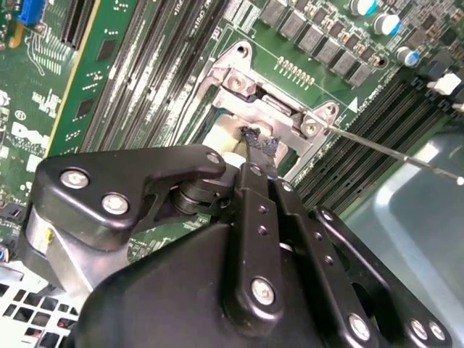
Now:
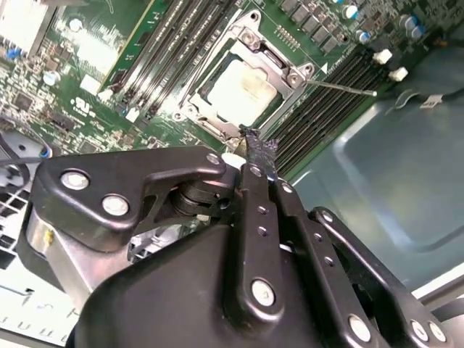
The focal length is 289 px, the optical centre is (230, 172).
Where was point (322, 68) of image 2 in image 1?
[349, 106]
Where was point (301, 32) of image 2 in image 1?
[315, 62]
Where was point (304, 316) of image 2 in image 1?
on the gripper
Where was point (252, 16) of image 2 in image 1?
[239, 49]
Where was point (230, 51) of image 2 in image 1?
[213, 104]
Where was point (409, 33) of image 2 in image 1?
out of view
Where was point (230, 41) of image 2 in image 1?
[213, 89]
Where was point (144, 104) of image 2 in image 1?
hidden
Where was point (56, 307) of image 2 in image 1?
out of view
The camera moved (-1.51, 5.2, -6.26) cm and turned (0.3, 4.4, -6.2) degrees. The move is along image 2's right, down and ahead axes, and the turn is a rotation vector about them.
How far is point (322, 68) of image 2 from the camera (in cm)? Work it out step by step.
Same point in image 1: (349, 106)
Lens distortion: small
With the camera's turn undone = (349, 106) rotated by (-0.3, -4.4, 6.2) degrees = (330, 121)
Parallax in y = 121 - 68 = 53 px
Pixels from centre = 121 - 172 = -51 px
Depth = (focal length * move down - pixels from centre * move ahead) / parallax = (289 * 5.2 - (-51) * (-6.26)) / 53 = (1502.8 - 319.26) / 53 = 1183.54 / 53 = 22.3 cm
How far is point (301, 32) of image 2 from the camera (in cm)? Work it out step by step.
Same point in image 1: (315, 62)
Lens distortion: small
With the camera's turn undone = (315, 62) rotated by (-0.3, -4.4, 6.2) degrees = (302, 74)
Parallax in y = 74 - 32 = 42 px
Pixels from centre = 74 - 172 = -98 px
Depth = (focal length * move down - pixels from centre * move ahead) / parallax = (289 * 5.2 - (-98) * (-6.26)) / 42 = (1502.8 - 613.48) / 42 = 889.32 / 42 = 21.2 cm
